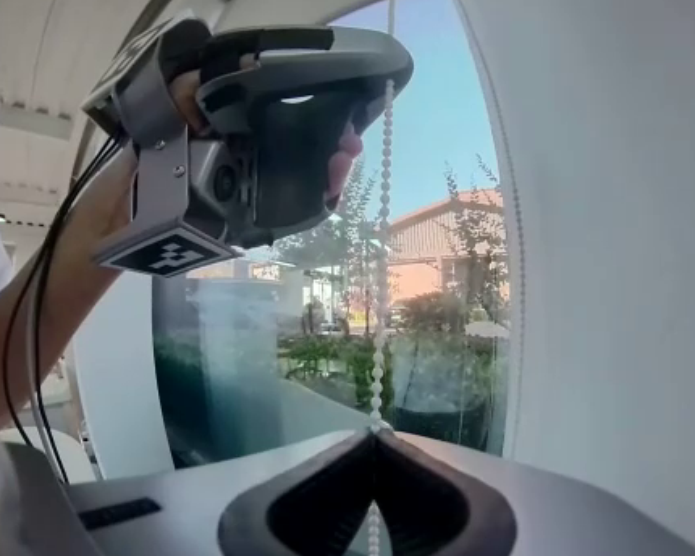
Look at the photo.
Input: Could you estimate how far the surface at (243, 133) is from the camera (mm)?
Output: 134 millimeters.
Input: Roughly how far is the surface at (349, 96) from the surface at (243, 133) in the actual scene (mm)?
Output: 65 millimeters.
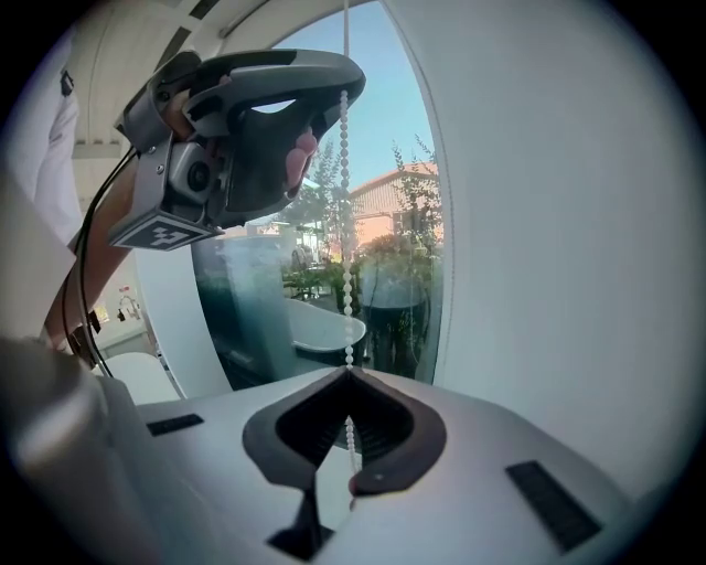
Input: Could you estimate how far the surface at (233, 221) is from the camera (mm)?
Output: 112 millimeters.
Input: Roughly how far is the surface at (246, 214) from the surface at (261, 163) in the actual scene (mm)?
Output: 39 millimeters.
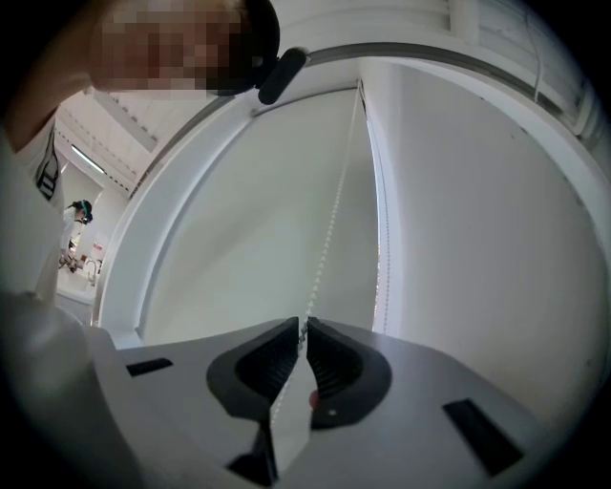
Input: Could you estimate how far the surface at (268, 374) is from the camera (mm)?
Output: 67 millimeters.
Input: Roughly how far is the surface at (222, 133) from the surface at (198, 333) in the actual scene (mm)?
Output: 962 millimeters.
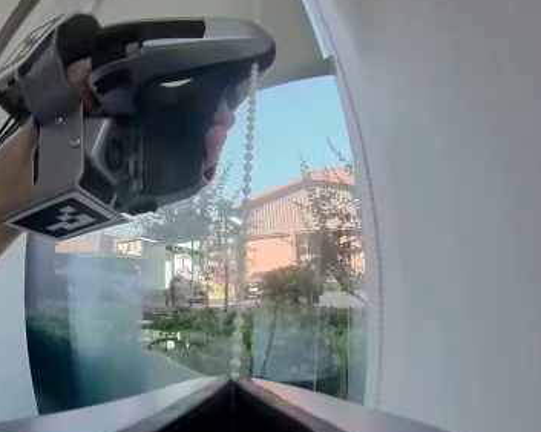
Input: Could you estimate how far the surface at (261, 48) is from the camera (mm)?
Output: 140 millimeters.
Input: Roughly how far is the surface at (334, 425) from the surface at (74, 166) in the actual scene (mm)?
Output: 151 millimeters.
